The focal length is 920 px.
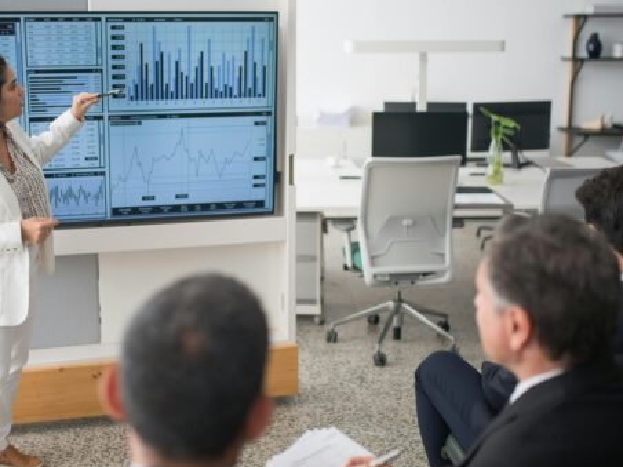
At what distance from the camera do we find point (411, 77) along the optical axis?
8.33 m

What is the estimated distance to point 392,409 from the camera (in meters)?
4.06

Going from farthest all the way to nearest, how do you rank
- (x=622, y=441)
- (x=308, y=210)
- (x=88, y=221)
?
(x=308, y=210) → (x=88, y=221) → (x=622, y=441)

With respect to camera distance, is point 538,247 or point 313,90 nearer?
point 538,247

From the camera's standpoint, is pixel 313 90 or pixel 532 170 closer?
pixel 532 170

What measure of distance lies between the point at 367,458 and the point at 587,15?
23.8 feet

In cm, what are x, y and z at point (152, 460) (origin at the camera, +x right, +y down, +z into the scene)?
(-19, 28, 111)

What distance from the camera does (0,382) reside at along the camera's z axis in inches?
125

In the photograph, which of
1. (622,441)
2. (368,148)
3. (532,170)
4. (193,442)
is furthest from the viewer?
(368,148)

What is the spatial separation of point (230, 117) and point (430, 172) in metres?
1.22

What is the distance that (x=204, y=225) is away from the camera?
3833mm

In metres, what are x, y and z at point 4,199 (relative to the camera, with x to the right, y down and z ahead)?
(-1.03, -0.12, 3.04)

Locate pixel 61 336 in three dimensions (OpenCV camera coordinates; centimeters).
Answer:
(-107, 44, 389)

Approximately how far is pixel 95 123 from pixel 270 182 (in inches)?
31.0

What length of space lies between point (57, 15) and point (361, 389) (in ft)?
7.02

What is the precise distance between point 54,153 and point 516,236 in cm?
227

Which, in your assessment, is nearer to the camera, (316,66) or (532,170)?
(532,170)

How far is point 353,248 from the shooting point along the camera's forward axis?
4.96m

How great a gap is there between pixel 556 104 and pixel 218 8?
5.52 metres

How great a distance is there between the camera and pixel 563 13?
8.41 metres

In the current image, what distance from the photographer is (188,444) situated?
1088 millimetres

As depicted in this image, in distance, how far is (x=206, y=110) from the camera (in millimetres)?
3737

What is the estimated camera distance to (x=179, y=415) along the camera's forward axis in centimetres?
107
